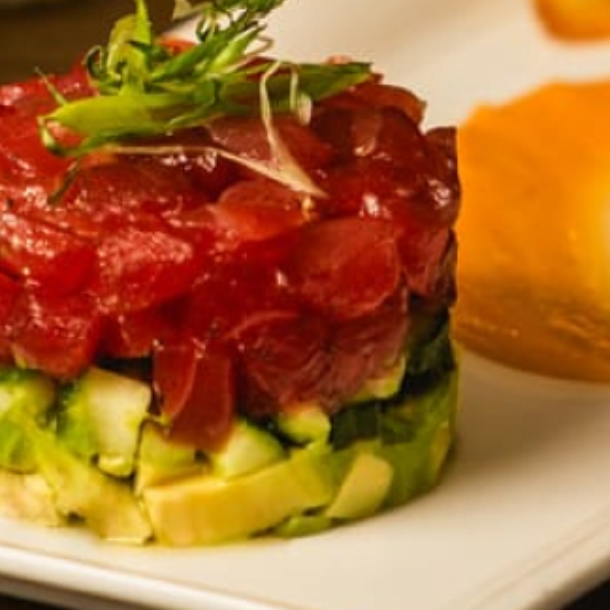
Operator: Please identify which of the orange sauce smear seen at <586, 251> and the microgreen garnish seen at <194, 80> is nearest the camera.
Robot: the microgreen garnish
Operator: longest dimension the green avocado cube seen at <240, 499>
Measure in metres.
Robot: 0.025 m
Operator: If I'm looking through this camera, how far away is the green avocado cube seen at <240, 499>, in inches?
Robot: 23.6 in
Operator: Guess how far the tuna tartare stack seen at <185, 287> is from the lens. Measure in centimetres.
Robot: 59.4 cm
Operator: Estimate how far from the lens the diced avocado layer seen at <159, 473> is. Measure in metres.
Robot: 0.597 m
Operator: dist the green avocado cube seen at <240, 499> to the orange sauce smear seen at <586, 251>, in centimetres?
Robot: 12.7 cm
